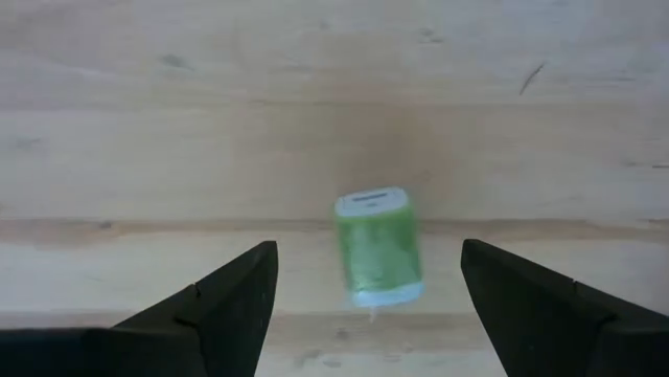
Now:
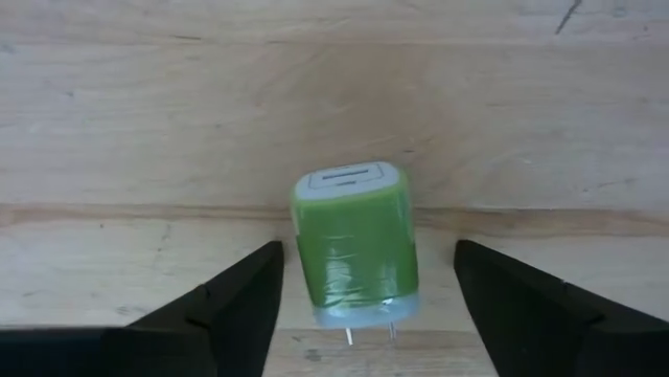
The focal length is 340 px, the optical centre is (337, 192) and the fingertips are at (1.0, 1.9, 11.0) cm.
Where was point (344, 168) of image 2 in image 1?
[367, 192]
